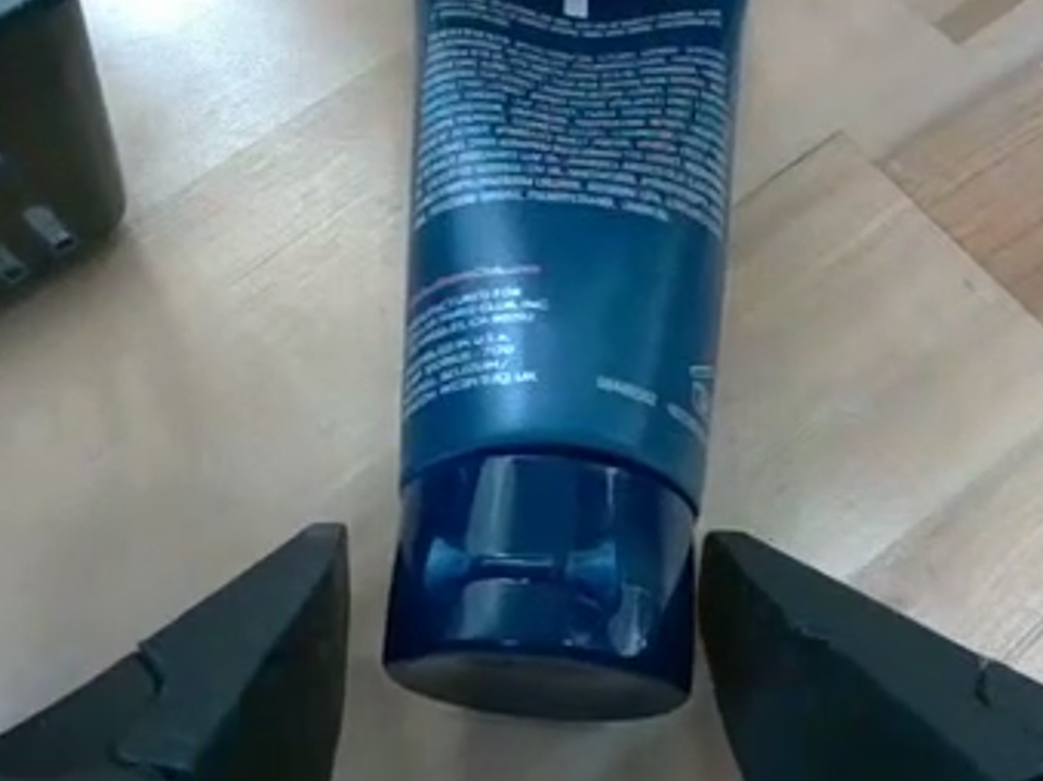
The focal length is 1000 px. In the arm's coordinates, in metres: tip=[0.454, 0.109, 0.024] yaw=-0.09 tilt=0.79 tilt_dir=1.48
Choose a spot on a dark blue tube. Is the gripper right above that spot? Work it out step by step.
Dark blue tube: pixel (555, 315)
Spot straight below the gripper: (523, 589)
Error right in the picture ≈ 0.001 m
Error up in the picture ≈ 0.019 m
Picture right, in the arm's axes = (cos(yaw), sin(yaw)) = (cos(-0.09), sin(-0.09)) = (0.996, -0.090)
Picture up, in the arm's axes = (-sin(yaw), cos(yaw)) = (0.090, 0.996)
Move = error right · picture right + error up · picture up = 0.001 · (0.996, -0.090) + 0.019 · (0.090, 0.996) = (0.003, 0.019) m
Goal = tip + move = (0.454, 0.109) + (0.003, 0.019) = (0.457, 0.128) m
Distance to move = √(0.003² + 0.019²) = 0.019 m
Lined up (within 0.02 m)? 0.019 < 0.02, so yes
